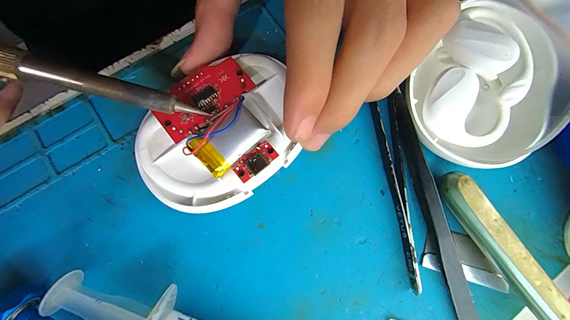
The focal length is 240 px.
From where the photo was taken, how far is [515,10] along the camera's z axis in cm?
12.2

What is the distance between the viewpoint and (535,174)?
0.391ft

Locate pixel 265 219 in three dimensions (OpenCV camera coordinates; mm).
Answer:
(-9, 27, 113)

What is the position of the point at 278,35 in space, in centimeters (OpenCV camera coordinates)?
(-0.3, -6.8, 13.3)

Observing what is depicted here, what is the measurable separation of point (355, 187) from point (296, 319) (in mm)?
63

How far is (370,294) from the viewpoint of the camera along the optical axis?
0.351 ft

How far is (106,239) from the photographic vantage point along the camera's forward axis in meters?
0.11

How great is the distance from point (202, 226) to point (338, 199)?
6.4 cm

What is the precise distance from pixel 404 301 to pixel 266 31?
0.15 metres

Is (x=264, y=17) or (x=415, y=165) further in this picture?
(x=264, y=17)

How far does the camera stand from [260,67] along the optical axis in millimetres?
118

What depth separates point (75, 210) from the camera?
110 mm

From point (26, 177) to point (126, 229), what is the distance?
0.05m

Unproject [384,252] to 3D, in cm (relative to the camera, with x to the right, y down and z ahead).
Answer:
(4.5, 4.2, 11.1)

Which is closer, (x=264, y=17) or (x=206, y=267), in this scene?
(x=206, y=267)

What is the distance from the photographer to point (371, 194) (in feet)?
0.38

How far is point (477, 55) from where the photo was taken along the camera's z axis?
0.354 feet

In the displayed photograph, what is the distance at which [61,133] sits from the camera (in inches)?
4.64

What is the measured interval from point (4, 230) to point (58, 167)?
0.03 m

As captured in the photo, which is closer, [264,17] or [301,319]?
[301,319]

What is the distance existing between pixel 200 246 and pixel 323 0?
0.11 meters
